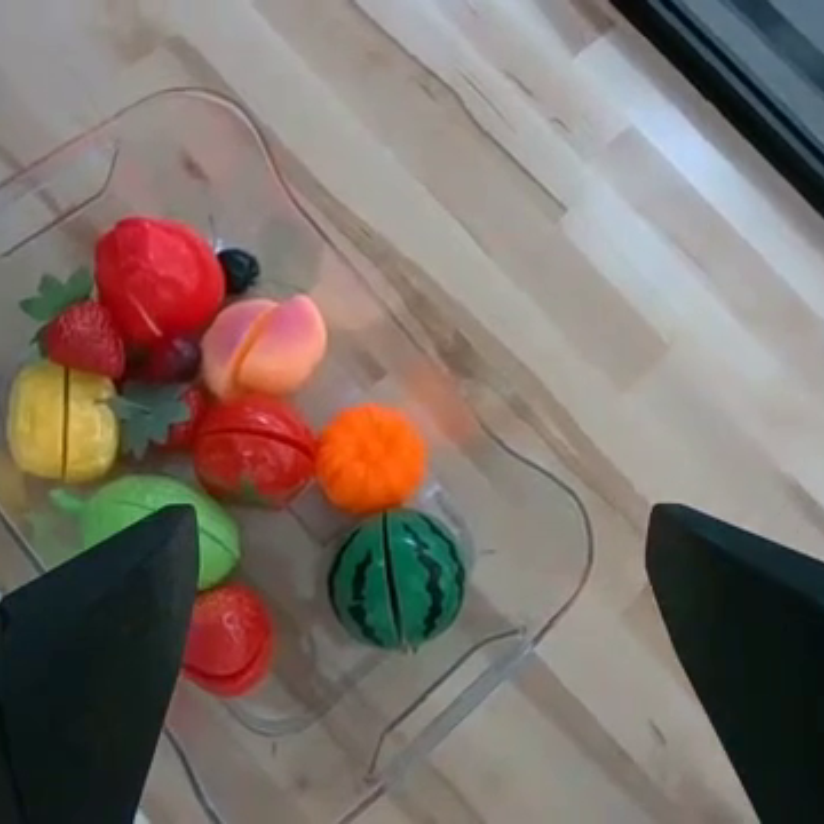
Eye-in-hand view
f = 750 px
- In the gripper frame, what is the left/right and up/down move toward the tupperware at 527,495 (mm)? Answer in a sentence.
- Shift 68 mm to the right and 122 mm down.
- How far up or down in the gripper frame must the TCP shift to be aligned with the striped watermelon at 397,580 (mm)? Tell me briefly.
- Roughly 118 mm down.
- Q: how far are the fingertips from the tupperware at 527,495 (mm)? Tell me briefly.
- Approximately 289 mm.
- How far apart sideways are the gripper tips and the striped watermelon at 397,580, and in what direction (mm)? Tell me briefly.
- Approximately 2 mm to the left.
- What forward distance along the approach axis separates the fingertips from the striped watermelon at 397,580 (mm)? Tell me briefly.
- Around 170 mm forward.
